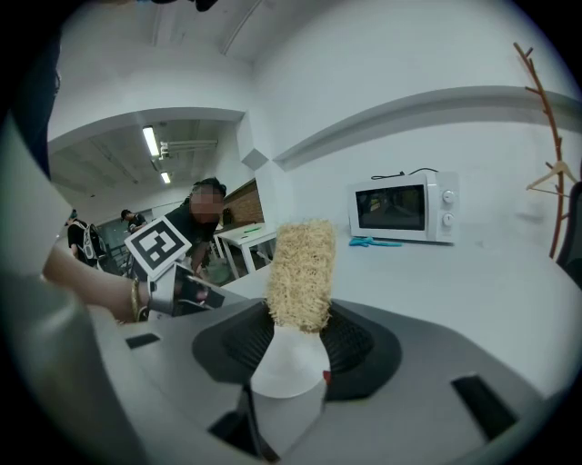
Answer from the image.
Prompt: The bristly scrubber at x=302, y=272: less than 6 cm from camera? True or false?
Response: false

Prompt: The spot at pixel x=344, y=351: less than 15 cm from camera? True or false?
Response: true

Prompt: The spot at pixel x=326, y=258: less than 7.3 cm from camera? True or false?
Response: false

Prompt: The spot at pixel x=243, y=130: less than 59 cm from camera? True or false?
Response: false

